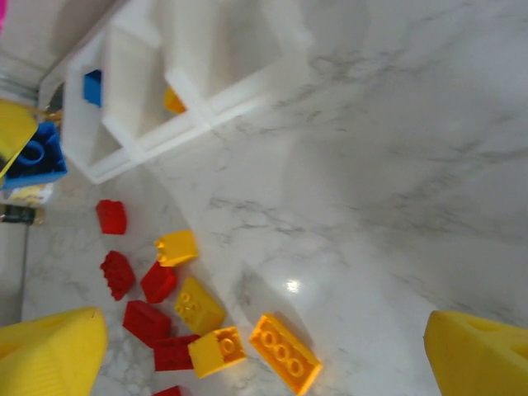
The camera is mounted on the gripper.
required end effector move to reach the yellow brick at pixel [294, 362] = Right: 2.3 cm, down: 16.2 cm and forward: 11.8 cm
